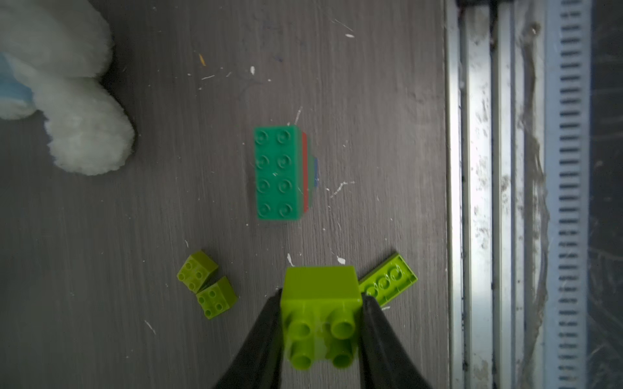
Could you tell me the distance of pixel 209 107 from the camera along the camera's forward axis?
26.2cm

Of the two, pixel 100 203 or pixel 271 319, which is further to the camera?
pixel 100 203

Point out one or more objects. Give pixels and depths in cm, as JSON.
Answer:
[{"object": "lime-green square brick", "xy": [320, 287], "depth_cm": 8.4}]

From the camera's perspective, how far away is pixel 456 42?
0.734 feet

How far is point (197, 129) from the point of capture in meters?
0.265

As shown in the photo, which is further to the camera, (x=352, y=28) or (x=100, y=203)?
(x=100, y=203)

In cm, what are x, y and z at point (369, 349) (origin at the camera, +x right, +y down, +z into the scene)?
(1.6, 4.7, 6.7)

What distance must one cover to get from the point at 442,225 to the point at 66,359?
21.16 inches

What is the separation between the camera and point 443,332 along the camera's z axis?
0.242 metres

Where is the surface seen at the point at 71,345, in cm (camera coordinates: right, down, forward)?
(-34.9, 21.0, 30.9)

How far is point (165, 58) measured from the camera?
26.5cm

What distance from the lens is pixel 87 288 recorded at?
11.80 inches

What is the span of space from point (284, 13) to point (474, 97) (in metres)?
0.222

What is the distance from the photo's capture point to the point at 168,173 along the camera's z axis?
0.274 m

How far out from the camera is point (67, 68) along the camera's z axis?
18.9cm

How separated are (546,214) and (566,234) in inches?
1.09

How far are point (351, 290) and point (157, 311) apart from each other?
32.6 cm
